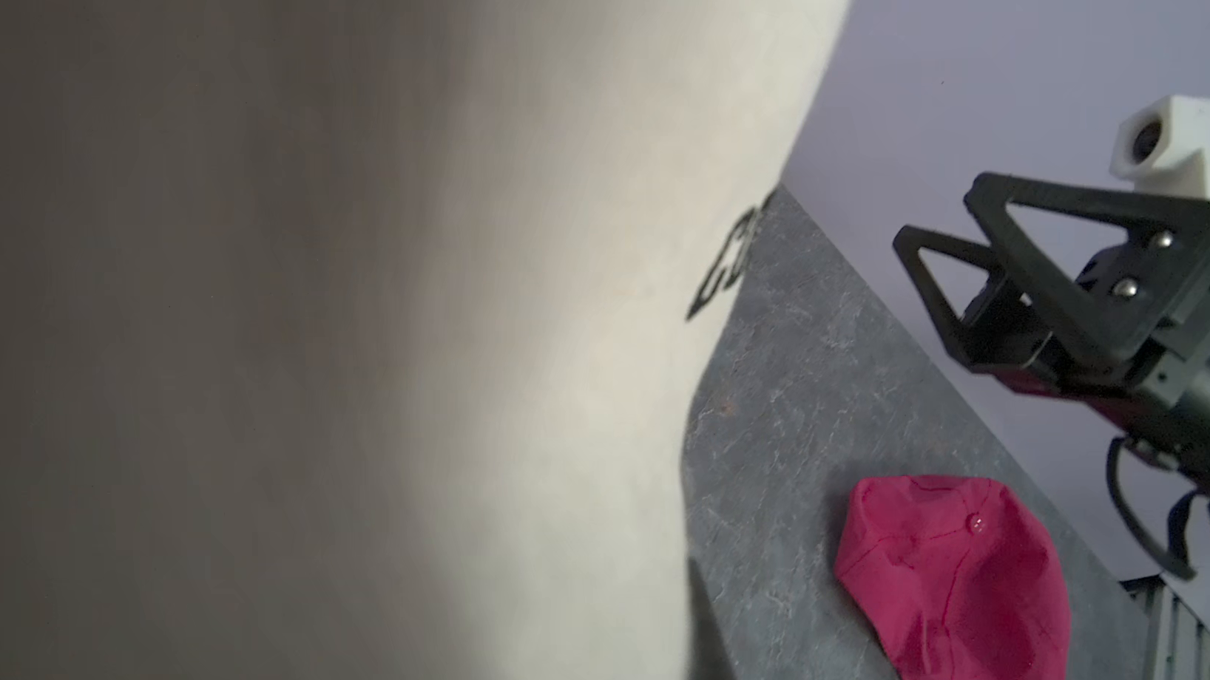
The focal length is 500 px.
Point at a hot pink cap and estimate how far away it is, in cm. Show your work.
Pixel: (950, 567)
Edge pixels: (879, 636), (1067, 600)
Size in the image = √((1067 − 879)² + (636 − 600)²) = 191 px
True size ≈ 14.4 cm
Depth = focal length × true size / size in the image = 500 × 14.4 / 191 = 37.7 cm
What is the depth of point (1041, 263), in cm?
17.8
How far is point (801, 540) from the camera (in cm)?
39.5
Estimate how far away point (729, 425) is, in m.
0.427
